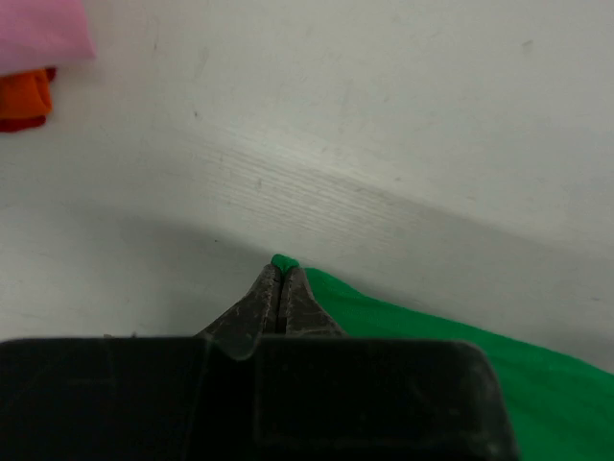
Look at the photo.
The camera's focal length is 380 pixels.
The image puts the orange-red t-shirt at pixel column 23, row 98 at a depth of 20.8 cm.
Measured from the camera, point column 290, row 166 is 28.9 cm away.
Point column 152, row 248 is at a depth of 27.0 cm.
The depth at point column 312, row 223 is 29.9 cm.
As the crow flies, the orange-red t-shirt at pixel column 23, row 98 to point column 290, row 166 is 16.9 cm.
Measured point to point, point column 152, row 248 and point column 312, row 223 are 12.1 cm apart.
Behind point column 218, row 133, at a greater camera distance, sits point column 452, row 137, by 4.9 cm.
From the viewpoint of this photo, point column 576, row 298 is 38.2 cm away.
